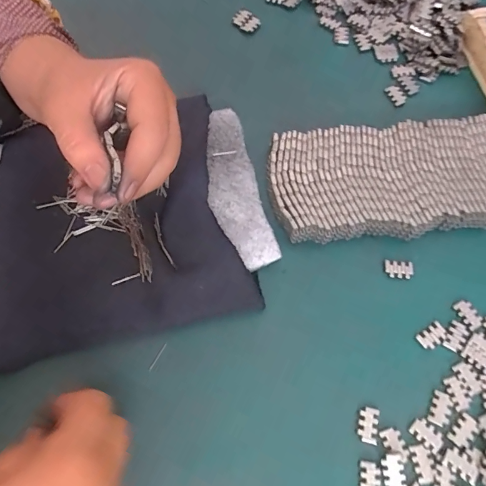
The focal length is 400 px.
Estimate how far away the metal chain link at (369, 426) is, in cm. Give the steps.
Opposite edges: (369, 407), (366, 443)
Real size ≈ 2.3 cm
Size in pixels = sqrt((369 - 366)^2 + (443 - 407)^2) = 36 px
Depth = focal length * real size / size in pixels = 400 * 2.3 / 36 = 25.6 cm
